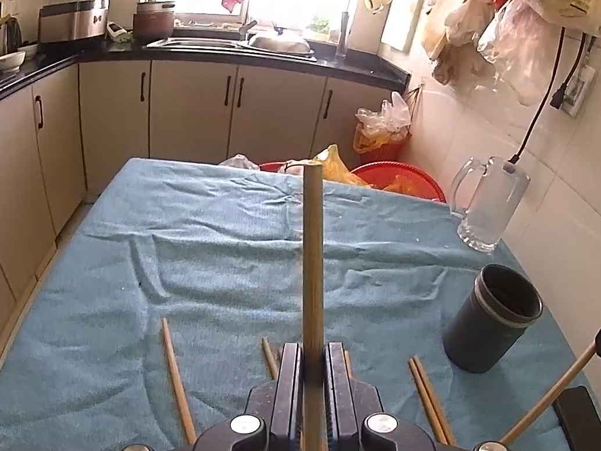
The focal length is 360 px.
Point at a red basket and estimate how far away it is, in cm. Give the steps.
Position in the image: (379, 174)
Endpoints: (355, 168), (438, 185)
Span in pixels = sqrt((438 - 355)**2 + (185 - 168)**2) = 85 px
True span ~ 25.4 cm
Depth = focal length * true span / span in pixels = 360 * 25.4 / 85 = 107.6 cm
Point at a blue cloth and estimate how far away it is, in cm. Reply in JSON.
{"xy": [198, 247], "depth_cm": 42.2}
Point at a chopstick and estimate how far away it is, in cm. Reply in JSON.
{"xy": [165, 331], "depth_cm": 31.4}
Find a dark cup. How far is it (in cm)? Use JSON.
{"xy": [489, 329], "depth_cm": 32.6}
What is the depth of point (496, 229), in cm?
55.9
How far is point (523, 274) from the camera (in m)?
0.555
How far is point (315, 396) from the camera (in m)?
0.120
